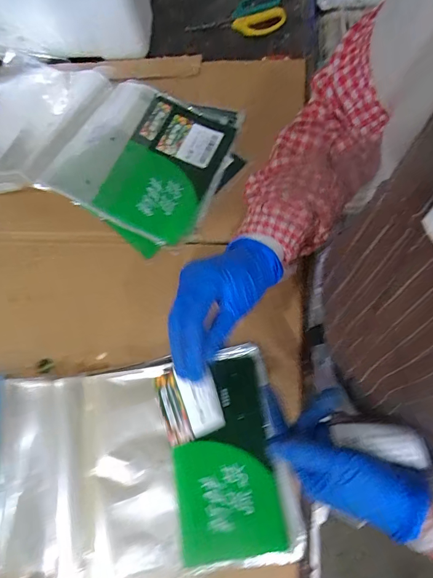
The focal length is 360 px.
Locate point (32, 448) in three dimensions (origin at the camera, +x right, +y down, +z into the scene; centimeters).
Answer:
(-19.5, 17.0, 36.8)

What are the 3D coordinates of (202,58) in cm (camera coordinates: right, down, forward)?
(-2.1, -32.5, 52.1)

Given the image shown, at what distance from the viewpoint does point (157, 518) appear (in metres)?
0.347

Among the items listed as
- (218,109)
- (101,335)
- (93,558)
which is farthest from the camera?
(218,109)

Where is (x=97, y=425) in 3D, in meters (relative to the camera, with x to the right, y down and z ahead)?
(-0.129, 0.148, 0.378)

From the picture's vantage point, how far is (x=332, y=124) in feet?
1.092

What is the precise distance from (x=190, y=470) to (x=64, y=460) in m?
0.135

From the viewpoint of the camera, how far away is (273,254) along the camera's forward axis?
1.030ft

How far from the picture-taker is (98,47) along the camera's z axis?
52.8cm

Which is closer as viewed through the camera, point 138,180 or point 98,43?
point 138,180

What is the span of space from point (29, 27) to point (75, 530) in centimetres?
61.3

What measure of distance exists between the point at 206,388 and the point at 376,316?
0.572 ft

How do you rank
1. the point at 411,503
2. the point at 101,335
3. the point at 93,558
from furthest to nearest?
1. the point at 101,335
2. the point at 93,558
3. the point at 411,503

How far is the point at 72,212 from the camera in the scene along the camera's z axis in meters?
0.482

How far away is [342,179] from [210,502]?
33.6 centimetres

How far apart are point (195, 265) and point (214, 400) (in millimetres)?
115

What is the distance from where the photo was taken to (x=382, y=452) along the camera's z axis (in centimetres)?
26.3

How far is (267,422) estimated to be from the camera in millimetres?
373

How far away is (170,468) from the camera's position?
362 millimetres

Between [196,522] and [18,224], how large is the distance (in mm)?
426

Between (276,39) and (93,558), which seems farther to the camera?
(276,39)

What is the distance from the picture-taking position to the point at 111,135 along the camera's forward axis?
0.476 metres

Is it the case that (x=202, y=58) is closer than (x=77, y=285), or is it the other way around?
(x=77, y=285)
